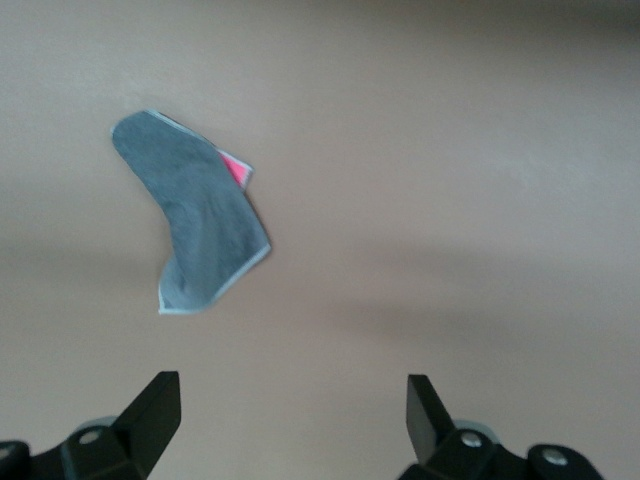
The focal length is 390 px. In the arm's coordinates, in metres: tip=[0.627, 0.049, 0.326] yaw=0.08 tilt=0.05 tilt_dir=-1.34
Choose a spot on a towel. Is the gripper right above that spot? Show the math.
Towel: at (200, 221)
Where the gripper would land: (309, 245)
Gap right in the image ≈ -0.125 m
Gap up in the image ≈ 0.036 m
Image right, in the arm's axes = (cos(yaw), sin(yaw)) = (cos(0.08), sin(0.08)) = (0.997, 0.080)
Image up, in the arm's axes = (-sin(yaw), cos(yaw)) = (-0.080, 0.997)
Move = gap right × image right + gap up × image up = -0.125 × (0.997, 0.080) + 0.036 × (-0.080, 0.997) = (-0.128, 0.026) m
Goal = tip + move = (0.627, 0.049) + (-0.128, 0.026) = (0.499, 0.075) m
Distance to move = √((-0.128)² + 0.026²) = 0.131 m
Lined up (within 0.02 m)? 0.131 ≥ 0.02, so no
